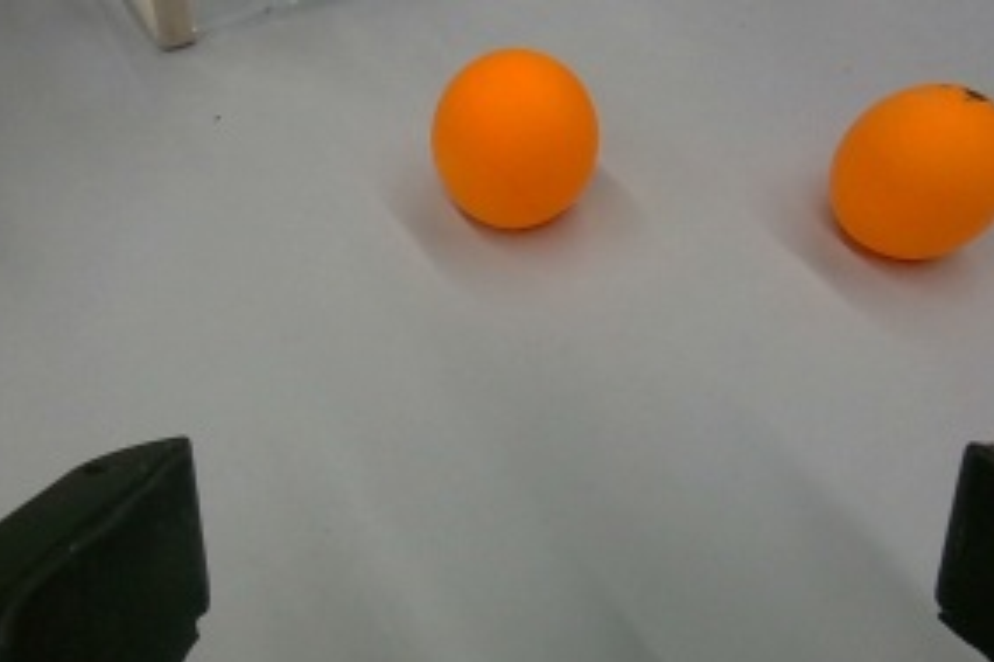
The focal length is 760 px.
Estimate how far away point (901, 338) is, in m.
0.177
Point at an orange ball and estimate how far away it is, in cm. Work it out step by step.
Location: (516, 131)
Edges: (514, 50), (514, 229)
Size in pixels = 229 − 50 = 179 px
Actual size ≈ 3.9 cm
Distance = focal length × actual size / size in pixels = 760 × 3.9 / 179 = 16.6 cm
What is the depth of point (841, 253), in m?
0.191
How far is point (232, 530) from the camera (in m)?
0.145
